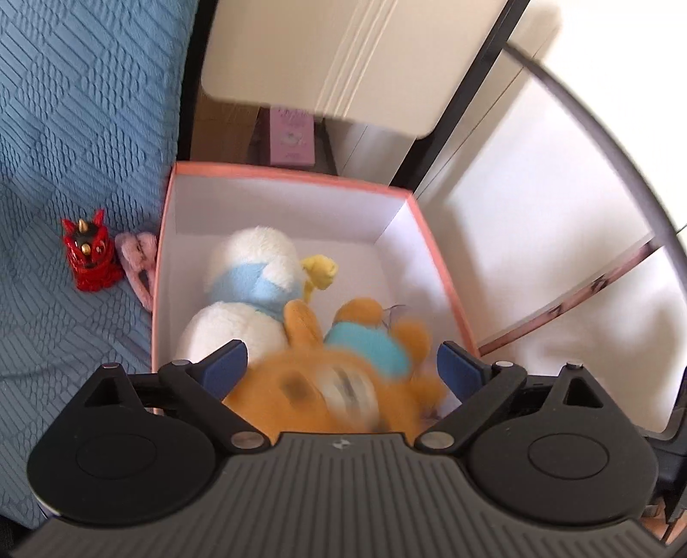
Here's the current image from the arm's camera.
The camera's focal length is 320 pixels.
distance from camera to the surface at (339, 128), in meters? Maybe 1.00 meters.
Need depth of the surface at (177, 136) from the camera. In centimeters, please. Around 27 centimeters.
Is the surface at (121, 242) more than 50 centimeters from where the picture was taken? No.
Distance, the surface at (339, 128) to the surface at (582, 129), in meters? Best guess: 0.83 meters.
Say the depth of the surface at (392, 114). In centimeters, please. 36 centimeters.
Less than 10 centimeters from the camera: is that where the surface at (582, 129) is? No.
